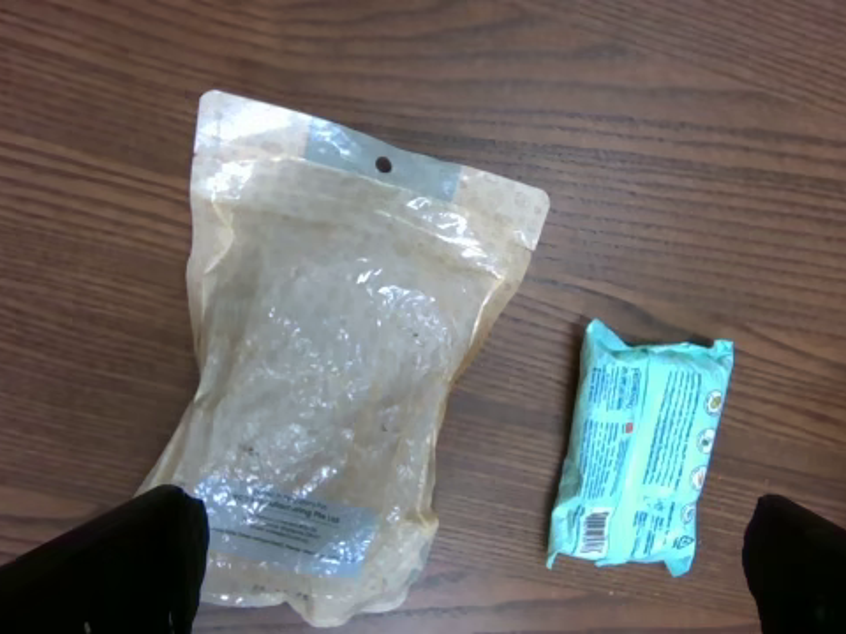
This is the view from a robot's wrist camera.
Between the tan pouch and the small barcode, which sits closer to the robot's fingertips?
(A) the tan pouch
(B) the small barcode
(A) the tan pouch
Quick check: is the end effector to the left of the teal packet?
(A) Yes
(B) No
(A) Yes
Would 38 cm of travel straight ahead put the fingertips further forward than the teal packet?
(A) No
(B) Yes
(B) Yes
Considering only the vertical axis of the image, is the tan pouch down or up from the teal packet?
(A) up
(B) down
(A) up
